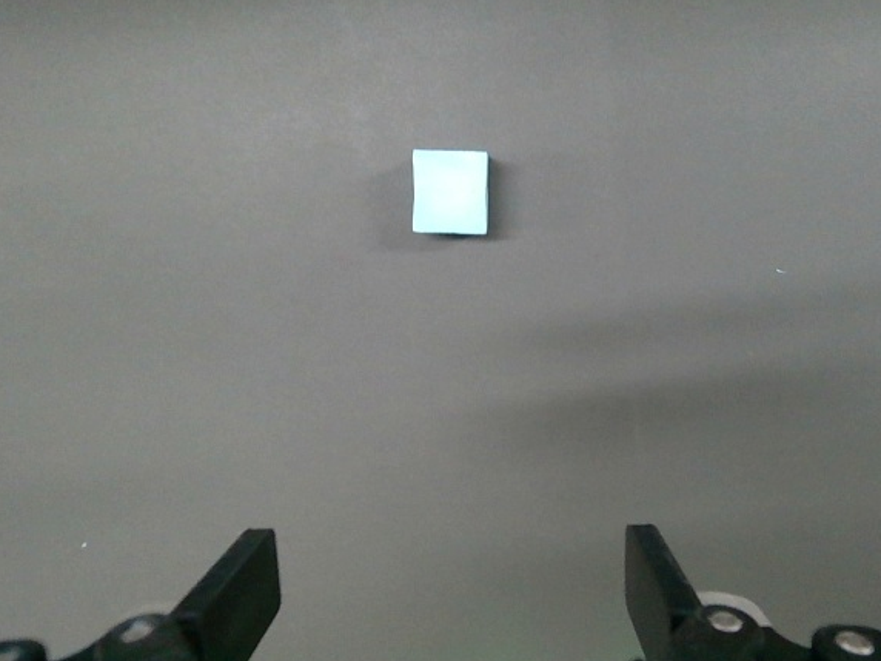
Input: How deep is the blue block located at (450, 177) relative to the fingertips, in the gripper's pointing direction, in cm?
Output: 30.9 cm
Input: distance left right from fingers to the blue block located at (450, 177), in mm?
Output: Left by 22 mm
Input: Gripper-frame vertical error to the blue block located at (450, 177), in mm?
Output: Up by 160 mm
